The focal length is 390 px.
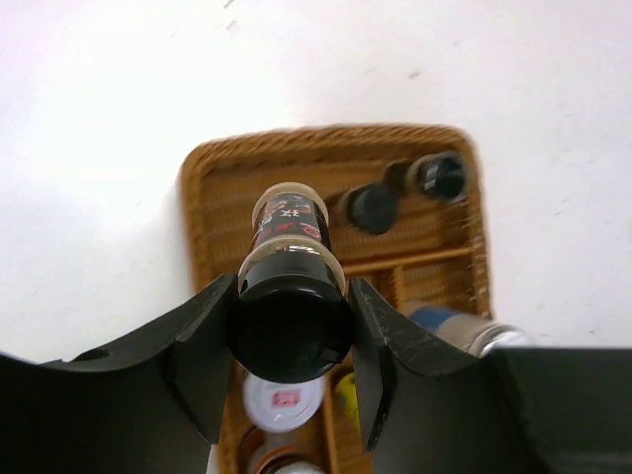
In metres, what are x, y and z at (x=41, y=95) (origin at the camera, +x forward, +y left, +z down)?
(0.330, 0.237, -0.123)

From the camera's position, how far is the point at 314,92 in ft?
1.342

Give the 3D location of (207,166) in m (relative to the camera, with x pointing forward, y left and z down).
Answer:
(0.331, 0.092, -0.060)

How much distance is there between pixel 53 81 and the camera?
333mm

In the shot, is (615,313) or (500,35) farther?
(615,313)

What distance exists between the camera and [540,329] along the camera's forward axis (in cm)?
51.0

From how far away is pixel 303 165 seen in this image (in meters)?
0.398

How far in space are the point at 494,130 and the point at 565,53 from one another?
159mm

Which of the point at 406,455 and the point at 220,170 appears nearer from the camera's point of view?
the point at 406,455

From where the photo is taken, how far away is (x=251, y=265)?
0.141m

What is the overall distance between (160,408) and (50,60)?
1.240 feet

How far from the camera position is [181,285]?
369mm

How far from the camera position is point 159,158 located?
362 millimetres

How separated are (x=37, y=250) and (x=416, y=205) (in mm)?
373

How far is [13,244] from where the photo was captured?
325 mm

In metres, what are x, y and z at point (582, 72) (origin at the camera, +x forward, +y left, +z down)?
(0.528, -0.357, -0.221)

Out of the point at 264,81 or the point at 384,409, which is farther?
the point at 264,81

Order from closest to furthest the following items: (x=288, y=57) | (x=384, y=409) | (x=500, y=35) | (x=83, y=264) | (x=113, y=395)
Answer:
1. (x=113, y=395)
2. (x=384, y=409)
3. (x=83, y=264)
4. (x=288, y=57)
5. (x=500, y=35)

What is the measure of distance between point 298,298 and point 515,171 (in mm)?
467

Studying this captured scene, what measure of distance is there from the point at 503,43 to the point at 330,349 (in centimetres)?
50.9

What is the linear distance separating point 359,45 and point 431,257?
240 mm

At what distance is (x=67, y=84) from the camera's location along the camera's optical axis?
1.104 ft

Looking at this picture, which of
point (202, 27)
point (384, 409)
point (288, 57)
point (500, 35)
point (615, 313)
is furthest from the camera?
point (615, 313)
